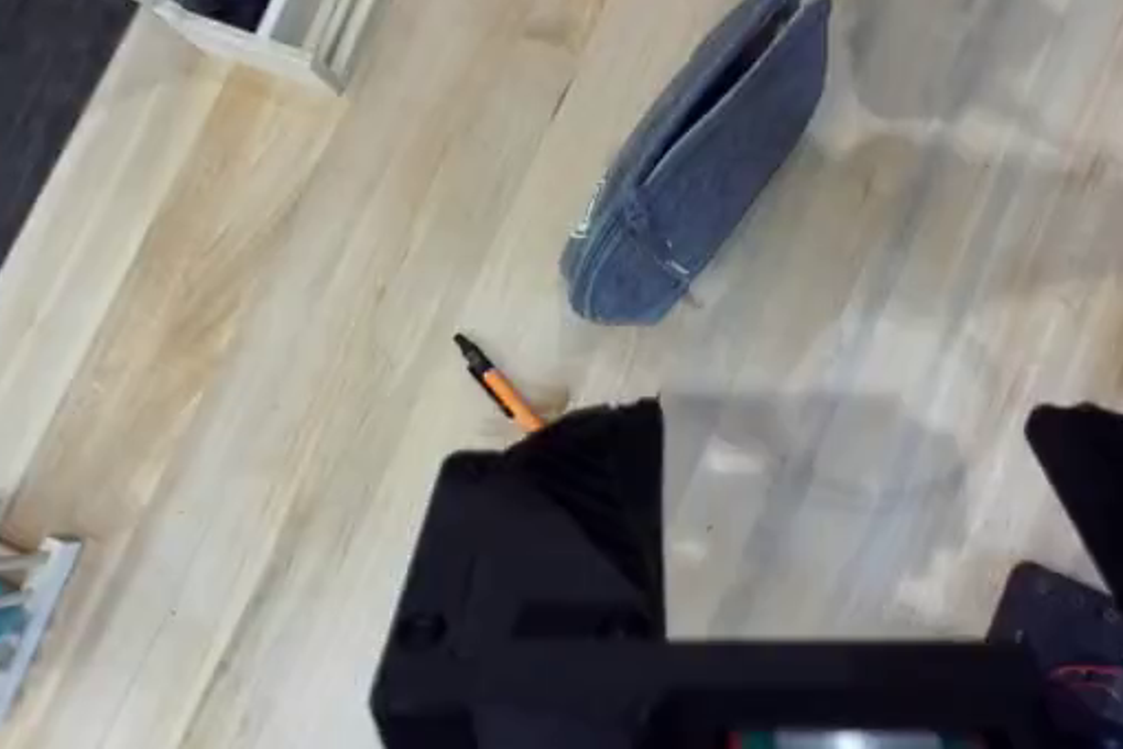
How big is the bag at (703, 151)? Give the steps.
True size ≈ 21.6 cm
Edges: (584, 315), (814, 0)
Size in the image = √((814 - 584)² + (315 - 0)²) = 390 px
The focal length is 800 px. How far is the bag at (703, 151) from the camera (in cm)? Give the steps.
Distance from the camera = focal length · true size / size in the image = 800 · 21.6 / 390 = 44.3 cm
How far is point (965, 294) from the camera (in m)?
0.500
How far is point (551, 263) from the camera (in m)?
0.524
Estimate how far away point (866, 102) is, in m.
0.521
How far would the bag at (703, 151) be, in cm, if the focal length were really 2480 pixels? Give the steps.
Distance from the camera = focal length · true size / size in the image = 2480 · 21.6 / 390 = 137.4 cm
